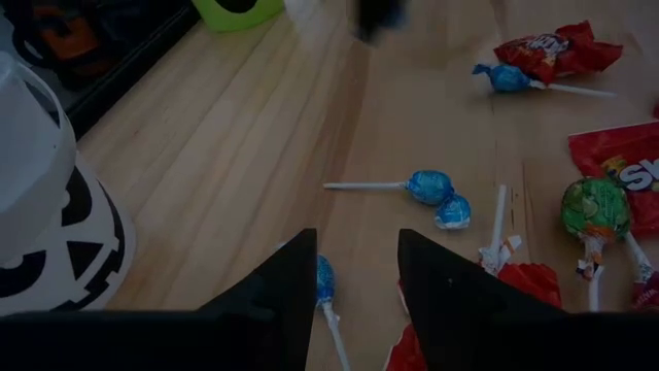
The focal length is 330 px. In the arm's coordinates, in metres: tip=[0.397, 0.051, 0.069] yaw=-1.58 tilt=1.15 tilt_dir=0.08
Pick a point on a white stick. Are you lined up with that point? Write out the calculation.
White stick: pixel (331, 315)
Where the gripper would land if it went straight down: (380, 329)
Error right in the picture ≈ -0.023 m
Error up in the picture ≈ 0.006 m
Picture right, in the arm's axes = (cos(yaw), sin(yaw)) = (cos(-1.58), sin(-1.58)) = (-0.009, -1.000)
Picture up, in the arm's axes = (-sin(yaw), cos(yaw)) = (1.000, -0.009)
Move = error right × picture right + error up × picture up = -0.023 × (-0.009, -1.000) + 0.006 × (1.000, -0.009) = (0.006, 0.023) m
New position = tip + move = (0.397, 0.051) + (0.006, 0.023) = (0.403, 0.074) m
Distance to move = √(0.006² + 0.023²) = 0.024 m
Lined up (within 0.02 m)? 0.024 ≥ 0.02, so no
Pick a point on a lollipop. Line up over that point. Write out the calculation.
Lollipop: pixel (509, 80)
Where the gripper would land if it went straight down: (380, 329)
Error right in the picture ≈ 0.111 m
Error up in the picture ≈ 0.159 m
Picture right, in the arm's axes = (cos(yaw), sin(yaw)) = (cos(-1.58), sin(-1.58)) = (-0.009, -1.000)
Picture up, in the arm's axes = (-sin(yaw), cos(yaw)) = (1.000, -0.009)
Move = error right × picture right + error up × picture up = 0.111 × (-0.009, -1.000) + 0.159 × (1.000, -0.009) = (0.158, -0.112) m
New position = tip + move = (0.397, 0.051) + (0.158, -0.112) = (0.555, -0.061) m
Distance to move = √(0.158² + (-0.112)²) = 0.194 m
Lined up before the move (within 0.02 m)? 0.194 ≥ 0.02, so no
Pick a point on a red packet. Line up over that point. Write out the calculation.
Red packet: pixel (561, 53)
Where the gripper would land if it went straight down: (380, 329)
Error right in the picture ≈ 0.148 m
Error up in the picture ≈ 0.171 m
Picture right, in the arm's axes = (cos(yaw), sin(yaw)) = (cos(-1.58), sin(-1.58)) = (-0.009, -1.000)
Picture up, in the arm's axes = (-sin(yaw), cos(yaw)) = (1.000, -0.009)
Move = error right × picture right + error up × picture up = 0.148 × (-0.009, -1.000) + 0.171 × (1.000, -0.009) = (0.170, -0.150) m
New position = tip + move = (0.397, 0.051) + (0.170, -0.150) = (0.567, -0.099) m
Distance to move = √(0.170² + (-0.150)²) = 0.227 m
Lined up before the move (within 0.02 m)? 0.227 ≥ 0.02, so no
